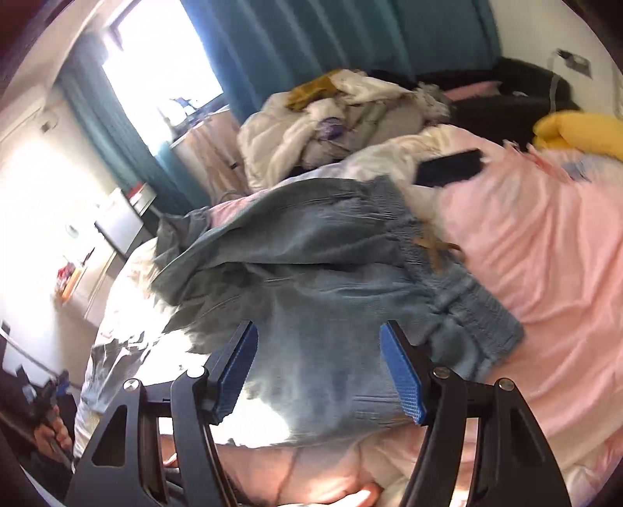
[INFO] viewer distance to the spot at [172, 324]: 41.5 centimetres
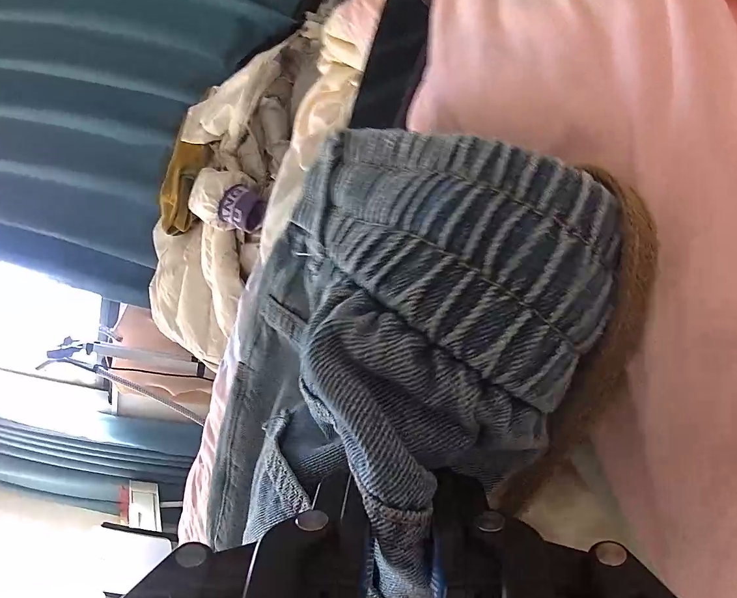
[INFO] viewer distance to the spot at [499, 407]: 8.1 centimetres
